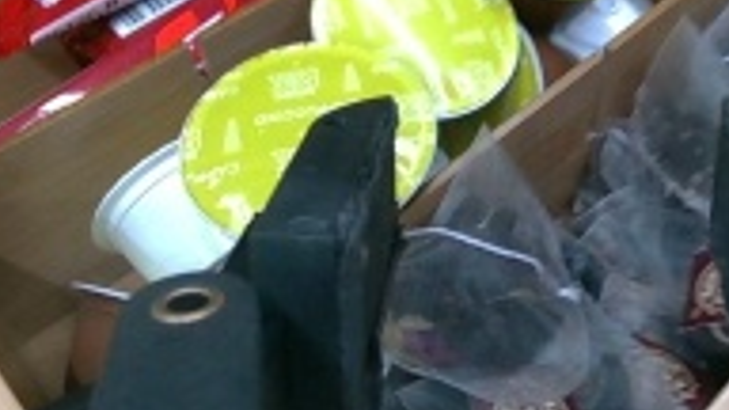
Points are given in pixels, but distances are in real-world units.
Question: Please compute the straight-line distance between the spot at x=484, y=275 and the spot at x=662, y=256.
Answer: 5.7 cm

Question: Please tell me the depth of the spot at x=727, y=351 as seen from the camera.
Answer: 16.8 cm

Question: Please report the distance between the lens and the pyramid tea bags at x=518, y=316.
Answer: 15.7 cm

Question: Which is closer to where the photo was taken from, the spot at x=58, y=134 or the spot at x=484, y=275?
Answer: the spot at x=484, y=275

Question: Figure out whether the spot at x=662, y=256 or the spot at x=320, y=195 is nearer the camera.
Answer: the spot at x=320, y=195

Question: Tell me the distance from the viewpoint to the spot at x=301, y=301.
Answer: 7.3 cm

